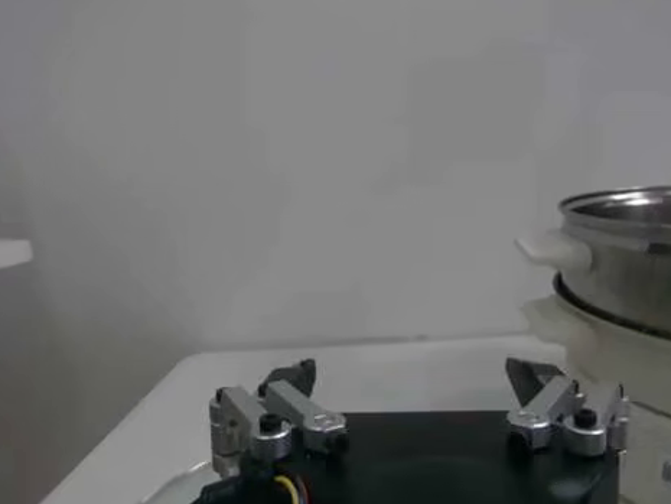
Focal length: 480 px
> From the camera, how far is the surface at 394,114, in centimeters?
63 cm.
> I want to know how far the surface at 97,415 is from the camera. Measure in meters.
0.78 m.
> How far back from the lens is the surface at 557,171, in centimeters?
62 cm.
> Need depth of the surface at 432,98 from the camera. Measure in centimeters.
62 cm.
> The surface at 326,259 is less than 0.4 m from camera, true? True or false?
False.
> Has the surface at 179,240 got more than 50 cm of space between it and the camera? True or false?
True.
